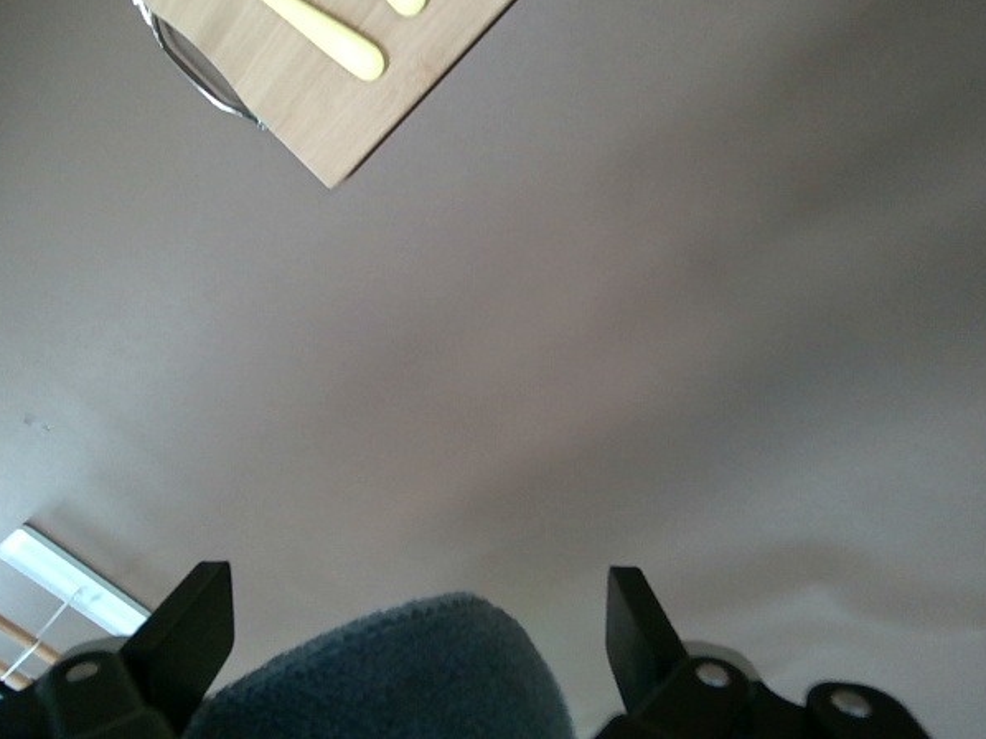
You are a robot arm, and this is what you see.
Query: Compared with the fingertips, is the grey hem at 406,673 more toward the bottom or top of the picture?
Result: bottom
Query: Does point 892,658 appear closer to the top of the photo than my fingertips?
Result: no
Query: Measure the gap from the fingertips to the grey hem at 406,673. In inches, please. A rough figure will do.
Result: about 1 inch
